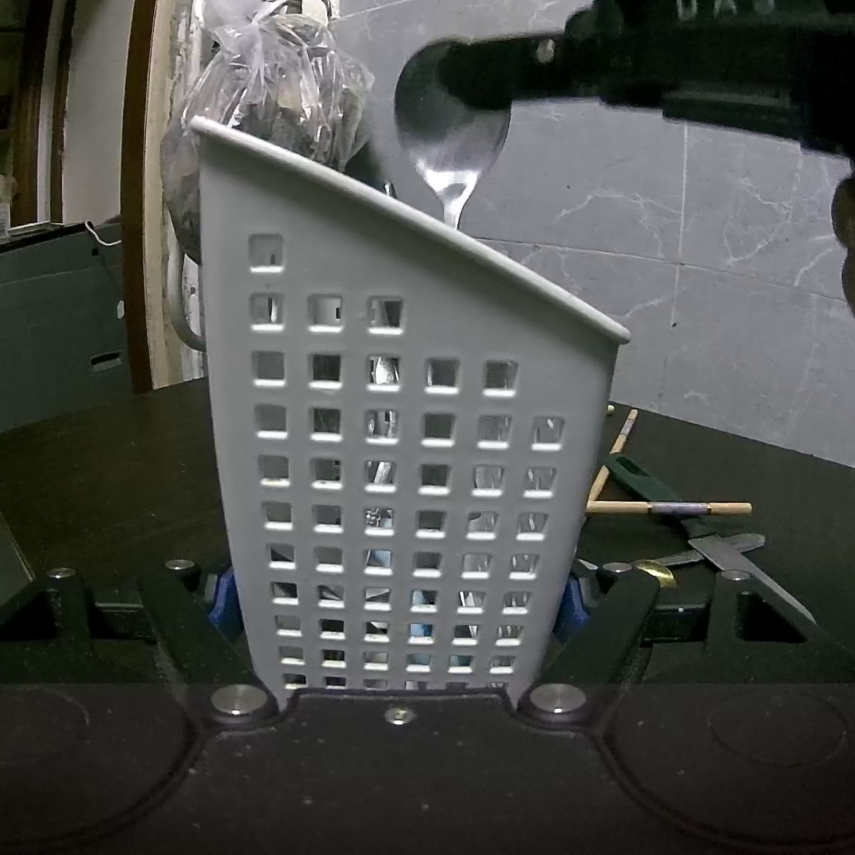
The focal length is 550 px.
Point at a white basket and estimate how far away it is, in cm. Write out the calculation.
Location: (371, 577)
Endpoints: (212, 418), (607, 392)
Span in the image = √((607 - 212)² + (418 - 392)²) = 396 px
Physical span ≈ 7.2 cm
Depth = focal length × physical span / span in the image = 550 × 7.2 / 396 = 10.0 cm
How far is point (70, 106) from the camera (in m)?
1.25
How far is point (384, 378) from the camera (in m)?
0.09
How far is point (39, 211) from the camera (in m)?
1.41
